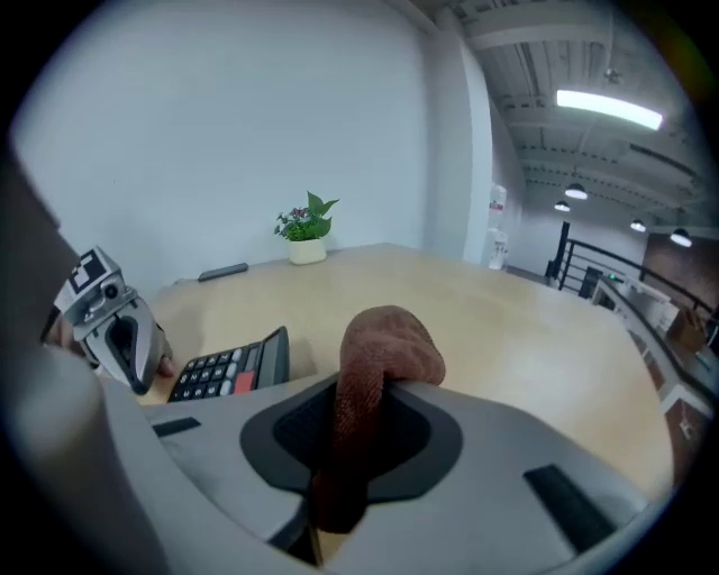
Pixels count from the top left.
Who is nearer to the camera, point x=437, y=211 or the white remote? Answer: Not found.
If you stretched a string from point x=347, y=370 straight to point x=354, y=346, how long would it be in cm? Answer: 2.2
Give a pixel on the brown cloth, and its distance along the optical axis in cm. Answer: x=387, y=343, 10.4 cm
